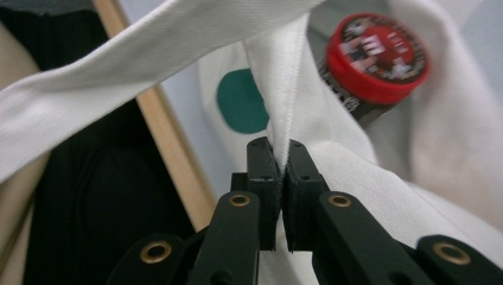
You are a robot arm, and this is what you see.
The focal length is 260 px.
Input: In the real world, how wide is the red cartoon lid?
Output: 6.1 centimetres
Input: Depth reading at the red cartoon lid?
Output: 15.3 centimetres
